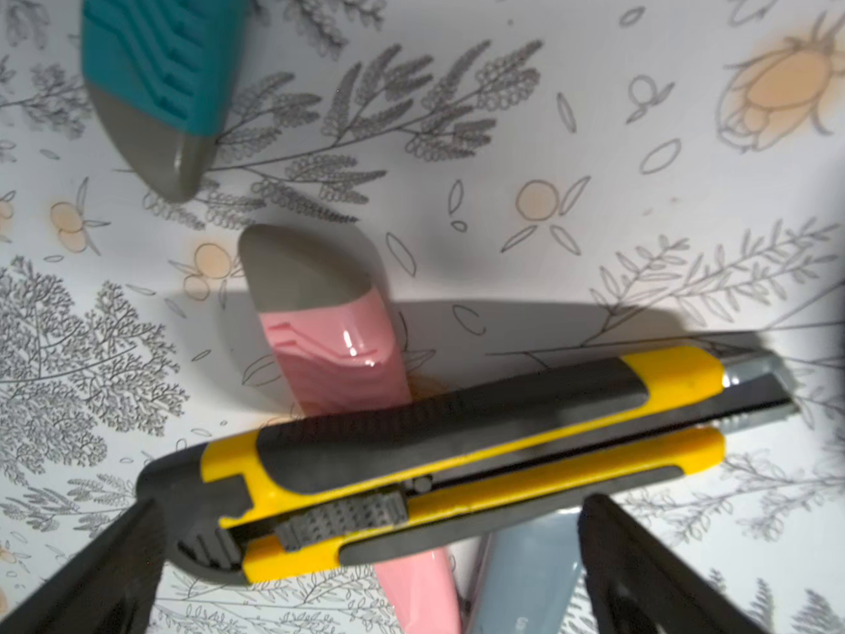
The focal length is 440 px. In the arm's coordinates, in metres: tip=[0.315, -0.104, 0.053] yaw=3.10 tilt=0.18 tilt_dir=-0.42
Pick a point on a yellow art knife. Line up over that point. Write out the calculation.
Yellow art knife: at (465, 455)
Spot straight below the gripper: (371, 492)
Offset right in the picture ≈ 0.021 m
Offset up in the picture ≈ 0.010 m
Picture right, in the arm's axes = (cos(yaw), sin(yaw)) = (cos(3.10), sin(3.10)) = (-0.999, 0.042)
Picture up, in the arm's axes = (-sin(yaw), cos(yaw)) = (-0.042, -0.999)
Move = offset right * picture right + offset up * picture up = 0.021 * (-0.999, 0.042) + 0.010 * (-0.042, -0.999) = (-0.021, -0.009) m
Target = tip + move = (0.315, -0.104) + (-0.021, -0.009) = (0.294, -0.113) m
Distance to move = sqrt((-0.021)^2 + (-0.009)^2) = 0.023 m
Lined up to begin with (within 0.02 m)? 0.023 >= 0.02, so no
